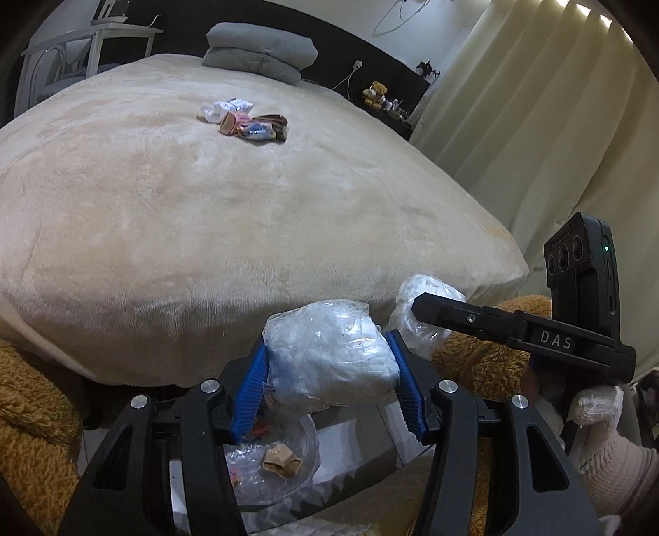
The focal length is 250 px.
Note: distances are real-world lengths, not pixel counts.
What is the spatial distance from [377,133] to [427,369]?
0.94 meters

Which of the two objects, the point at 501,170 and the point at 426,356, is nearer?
the point at 426,356

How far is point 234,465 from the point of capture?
1.292 feet

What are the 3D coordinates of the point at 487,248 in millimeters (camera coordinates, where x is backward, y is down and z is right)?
(-505, -61, 360)

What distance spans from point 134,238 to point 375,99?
2.28 meters

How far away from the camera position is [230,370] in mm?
85

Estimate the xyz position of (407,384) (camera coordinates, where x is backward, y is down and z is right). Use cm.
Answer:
(-8.3, 3.9, 2.8)

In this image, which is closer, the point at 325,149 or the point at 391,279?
the point at 391,279

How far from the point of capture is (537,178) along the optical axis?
0.94 meters

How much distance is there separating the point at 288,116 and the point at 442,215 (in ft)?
1.30

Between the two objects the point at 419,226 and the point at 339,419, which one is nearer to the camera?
the point at 419,226

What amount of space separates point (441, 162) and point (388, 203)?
5.807ft

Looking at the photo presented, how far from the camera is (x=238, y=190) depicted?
9.32 inches

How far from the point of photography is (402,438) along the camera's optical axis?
2.025 ft

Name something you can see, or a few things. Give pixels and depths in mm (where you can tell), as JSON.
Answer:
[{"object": "clear-lined bin", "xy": [284, 454]}, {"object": "brown plush toy", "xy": [33, 396]}, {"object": "bed", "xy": [206, 198], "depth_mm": 212}]

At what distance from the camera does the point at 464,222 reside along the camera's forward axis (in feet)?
1.70

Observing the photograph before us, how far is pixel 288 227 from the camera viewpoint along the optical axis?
244 mm

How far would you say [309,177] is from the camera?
0.30 metres
